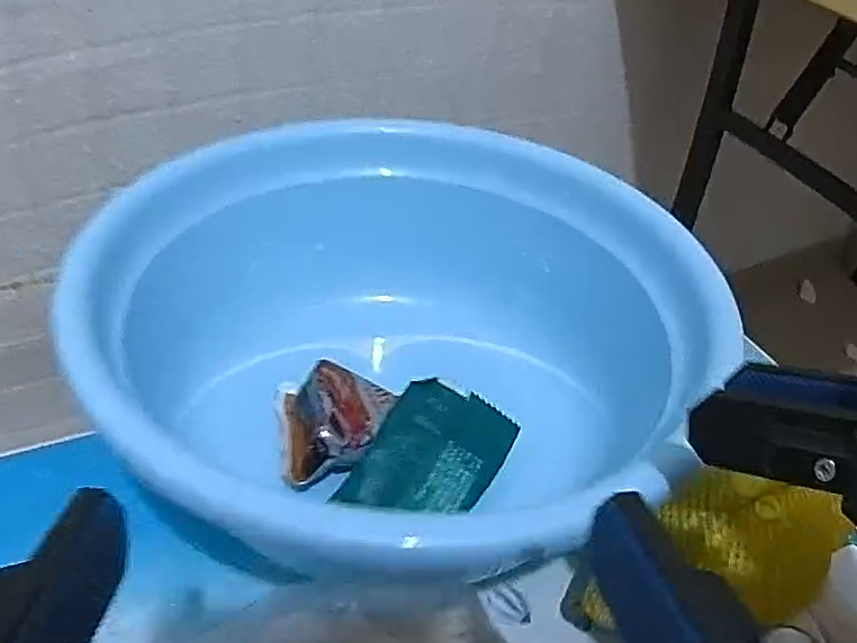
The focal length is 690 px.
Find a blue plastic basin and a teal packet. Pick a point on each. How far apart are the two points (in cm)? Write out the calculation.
Blue plastic basin: at (485, 262), depth ≈ 35.2 cm
Teal packet: at (441, 444), depth ≈ 26.9 cm
Offset in the image plane ≈ 8.5 cm
Depth offset = 35.2 − 26.9 = 8.3 cm
Distance = √(offset in the image plane² + depth offset²) = √(8.5² + 8.3²) = 11.9 cm
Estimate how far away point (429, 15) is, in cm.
69.2
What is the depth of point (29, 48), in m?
0.55
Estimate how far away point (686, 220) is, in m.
0.90
